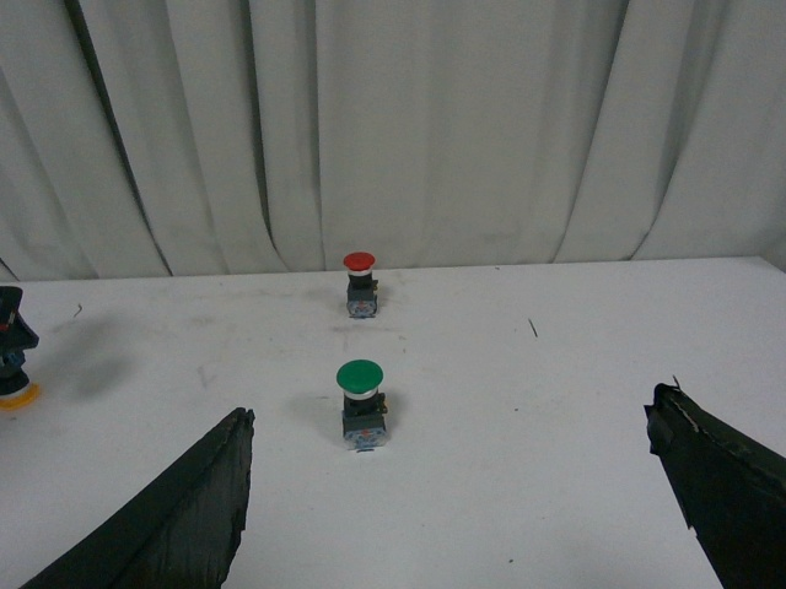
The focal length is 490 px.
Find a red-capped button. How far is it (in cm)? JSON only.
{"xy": [359, 260], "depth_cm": 58.5}
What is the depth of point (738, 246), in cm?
71.2
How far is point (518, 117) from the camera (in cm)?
58.3
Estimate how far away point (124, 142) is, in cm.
58.9
